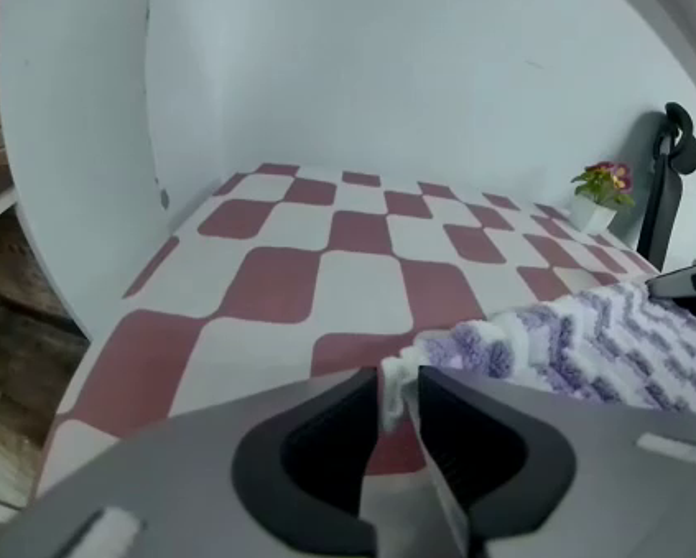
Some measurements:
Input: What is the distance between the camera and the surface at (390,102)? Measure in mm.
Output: I'd estimate 365 mm.
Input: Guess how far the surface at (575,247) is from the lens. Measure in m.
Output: 0.298 m, roughly.
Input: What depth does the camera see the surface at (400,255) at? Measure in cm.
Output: 24.0 cm from the camera.
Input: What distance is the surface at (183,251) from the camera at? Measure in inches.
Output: I'd say 8.6 in.
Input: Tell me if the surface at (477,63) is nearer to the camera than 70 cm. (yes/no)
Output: Yes.
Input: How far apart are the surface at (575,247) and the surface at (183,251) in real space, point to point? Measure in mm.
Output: roughly 528 mm
